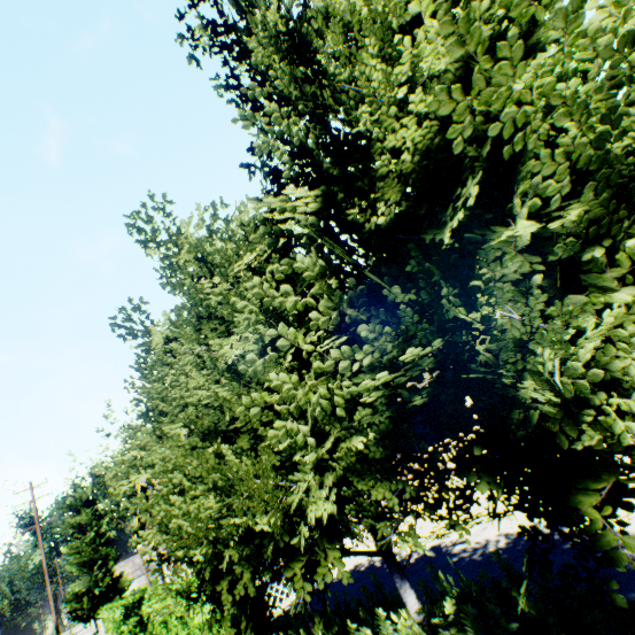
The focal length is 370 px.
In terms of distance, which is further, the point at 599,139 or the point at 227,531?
the point at 227,531

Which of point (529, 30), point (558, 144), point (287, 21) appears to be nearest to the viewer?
point (558, 144)

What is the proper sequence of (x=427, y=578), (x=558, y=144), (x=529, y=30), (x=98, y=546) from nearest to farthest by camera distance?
(x=558, y=144)
(x=529, y=30)
(x=427, y=578)
(x=98, y=546)

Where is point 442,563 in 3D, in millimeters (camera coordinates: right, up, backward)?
(3040, -6024, -8767)

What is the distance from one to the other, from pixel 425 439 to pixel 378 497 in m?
29.2

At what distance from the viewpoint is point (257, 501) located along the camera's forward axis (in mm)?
3374

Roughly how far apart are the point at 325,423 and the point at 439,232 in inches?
88.8

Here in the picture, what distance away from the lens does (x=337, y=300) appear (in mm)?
2102

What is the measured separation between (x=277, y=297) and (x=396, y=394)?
873 mm

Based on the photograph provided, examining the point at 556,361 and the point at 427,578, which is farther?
the point at 427,578

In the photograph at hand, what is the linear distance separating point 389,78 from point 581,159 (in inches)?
40.3

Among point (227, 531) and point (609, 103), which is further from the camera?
point (227, 531)

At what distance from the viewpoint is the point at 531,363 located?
172cm

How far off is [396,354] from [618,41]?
1434 mm

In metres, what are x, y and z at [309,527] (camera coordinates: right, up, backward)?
(-0.09, -2.26, -3.82)

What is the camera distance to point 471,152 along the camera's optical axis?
2.12m

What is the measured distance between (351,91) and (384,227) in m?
1.55

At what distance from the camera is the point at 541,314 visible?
6.79 feet

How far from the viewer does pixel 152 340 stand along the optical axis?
720cm

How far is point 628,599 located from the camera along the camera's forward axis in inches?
181

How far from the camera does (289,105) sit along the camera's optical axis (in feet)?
12.2

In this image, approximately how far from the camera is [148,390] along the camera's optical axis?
3.76 metres

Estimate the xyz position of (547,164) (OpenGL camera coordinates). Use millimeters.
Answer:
(926, 613, -1565)
